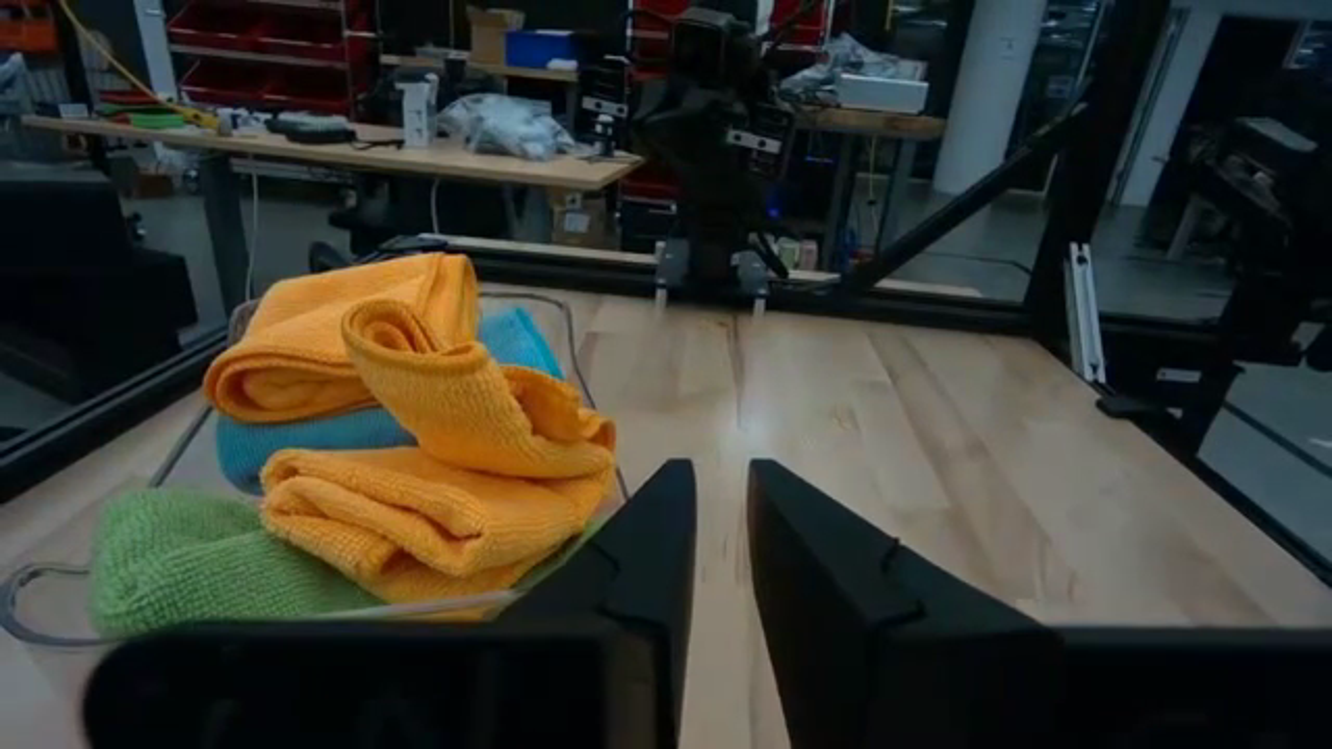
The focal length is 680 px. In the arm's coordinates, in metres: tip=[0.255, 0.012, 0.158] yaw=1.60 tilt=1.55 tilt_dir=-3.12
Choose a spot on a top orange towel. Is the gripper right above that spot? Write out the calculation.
Top orange towel: at (450, 385)
Going straight down, the gripper lands: below the image
Offset right in the image: about -0.076 m
Offset up in the image: about 0.099 m
Image right, in the arm's axes = (cos(yaw), sin(yaw)) = (cos(1.60), sin(1.60)) = (-0.029, 1.000)
Image up, in the arm's axes = (-sin(yaw), cos(yaw)) = (-1.000, -0.029)
Move = offset right * image right + offset up * image up = -0.076 * (-0.029, 1.000) + 0.099 * (-1.000, -0.029) = (-0.097, -0.079) m
Goal = tip + move = (0.255, 0.012) + (-0.097, -0.079) = (0.158, -0.067) m
Distance to move = sqrt((-0.097)^2 + (-0.079)^2) = 0.125 m
Lined up (within 0.02 m)? 0.125 >= 0.02, so no
